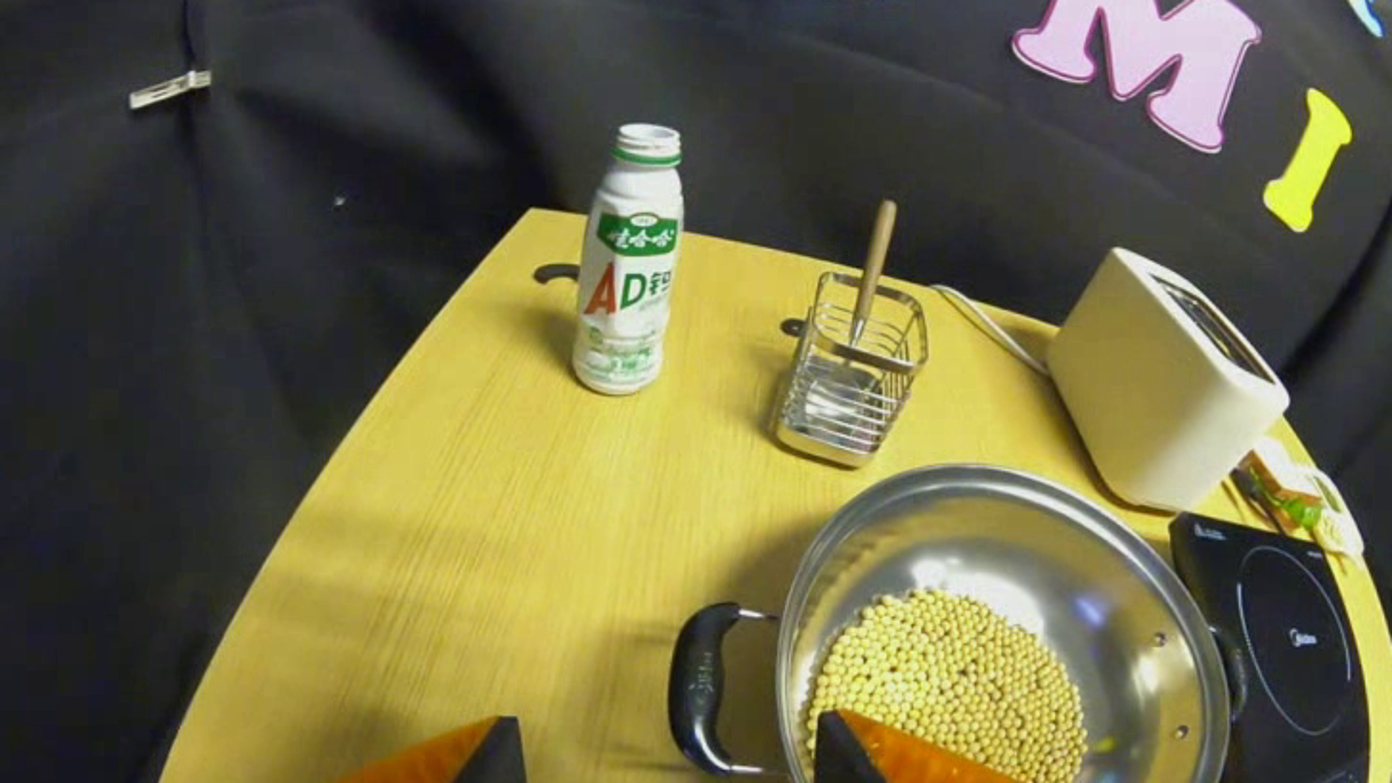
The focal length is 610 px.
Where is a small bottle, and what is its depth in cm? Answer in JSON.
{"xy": [632, 221], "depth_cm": 31.9}
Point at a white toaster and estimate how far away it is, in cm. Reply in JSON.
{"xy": [1176, 399], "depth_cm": 36.0}
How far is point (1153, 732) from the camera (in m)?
0.23
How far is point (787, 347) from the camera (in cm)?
49.4
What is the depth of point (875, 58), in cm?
50.4
